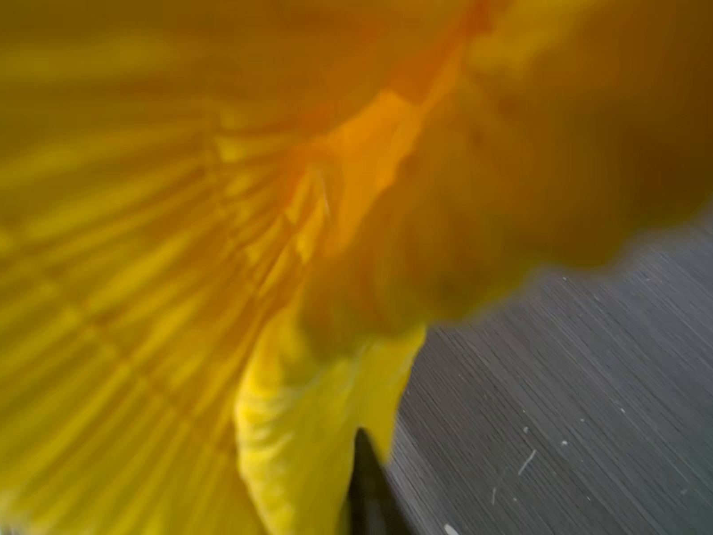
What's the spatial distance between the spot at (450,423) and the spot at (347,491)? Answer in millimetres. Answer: 139 mm.
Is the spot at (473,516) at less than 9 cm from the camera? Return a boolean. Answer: False
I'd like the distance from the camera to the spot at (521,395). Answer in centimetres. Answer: 19.3 cm.
